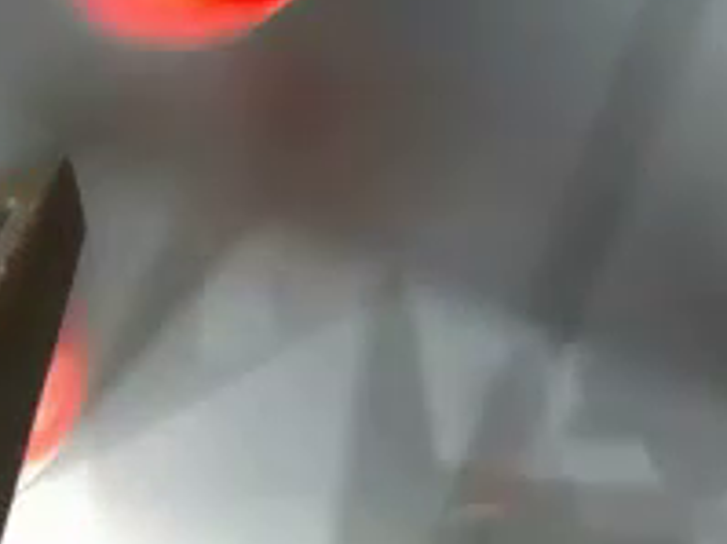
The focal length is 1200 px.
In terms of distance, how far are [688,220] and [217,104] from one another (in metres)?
0.124

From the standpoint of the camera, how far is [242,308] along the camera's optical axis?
0.290 meters

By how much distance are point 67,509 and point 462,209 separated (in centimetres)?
11.5

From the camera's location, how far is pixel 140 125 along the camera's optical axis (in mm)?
312

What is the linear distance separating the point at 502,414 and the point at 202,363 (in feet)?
0.230

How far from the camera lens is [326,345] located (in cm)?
28.5

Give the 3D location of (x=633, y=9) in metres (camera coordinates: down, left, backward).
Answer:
(-0.072, -0.074, -0.323)

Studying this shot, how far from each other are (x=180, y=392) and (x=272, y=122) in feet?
0.245

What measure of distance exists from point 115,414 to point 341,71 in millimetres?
106

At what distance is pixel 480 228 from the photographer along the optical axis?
0.297 metres

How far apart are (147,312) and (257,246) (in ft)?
0.099

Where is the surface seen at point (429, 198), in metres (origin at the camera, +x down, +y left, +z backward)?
(-0.018, -0.017, -0.301)

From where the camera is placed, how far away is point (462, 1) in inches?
12.84

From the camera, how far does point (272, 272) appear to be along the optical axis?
29.4cm

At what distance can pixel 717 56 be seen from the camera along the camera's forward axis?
0.316 metres

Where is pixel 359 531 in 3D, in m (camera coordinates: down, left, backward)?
(0.056, 0.000, -0.266)

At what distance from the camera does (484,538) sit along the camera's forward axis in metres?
0.264

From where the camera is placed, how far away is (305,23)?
32.4cm
